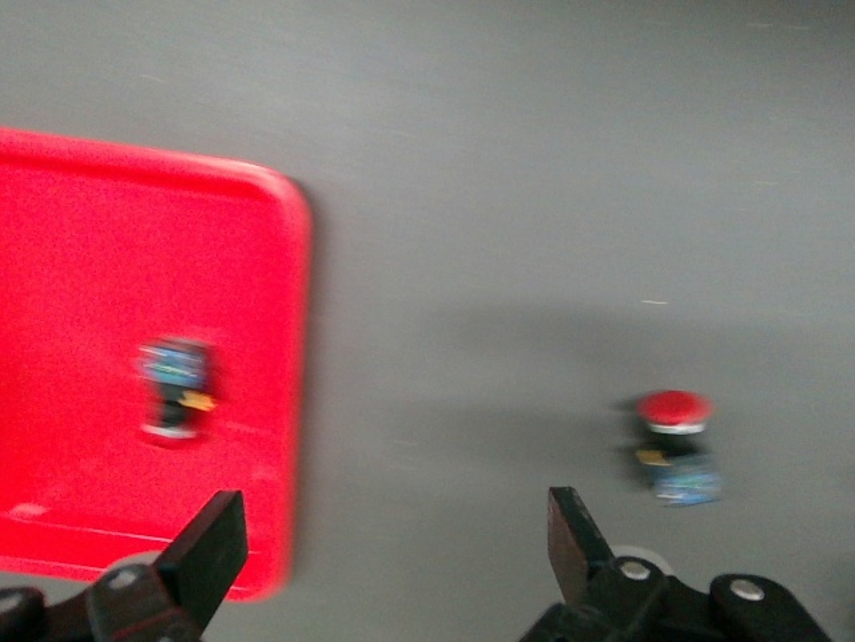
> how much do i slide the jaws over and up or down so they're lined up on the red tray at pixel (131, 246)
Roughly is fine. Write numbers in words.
twenty centimetres left, ten centimetres up
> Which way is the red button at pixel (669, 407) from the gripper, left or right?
right
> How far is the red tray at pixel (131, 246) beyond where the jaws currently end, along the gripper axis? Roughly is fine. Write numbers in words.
twenty-one centimetres
